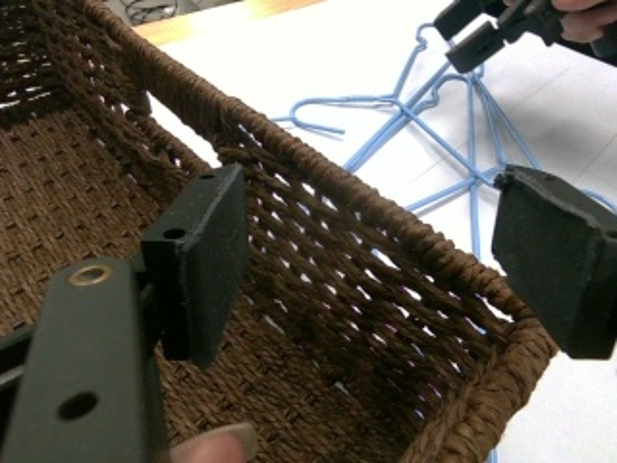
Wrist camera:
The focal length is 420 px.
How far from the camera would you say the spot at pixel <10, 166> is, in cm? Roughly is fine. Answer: 30
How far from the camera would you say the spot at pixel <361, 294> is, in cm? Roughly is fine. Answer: 16
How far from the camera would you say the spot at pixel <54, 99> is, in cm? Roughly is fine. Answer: 35
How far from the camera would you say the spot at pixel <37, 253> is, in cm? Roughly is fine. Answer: 26
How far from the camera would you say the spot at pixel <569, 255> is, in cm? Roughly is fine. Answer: 8
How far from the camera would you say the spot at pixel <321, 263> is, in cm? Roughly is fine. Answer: 17
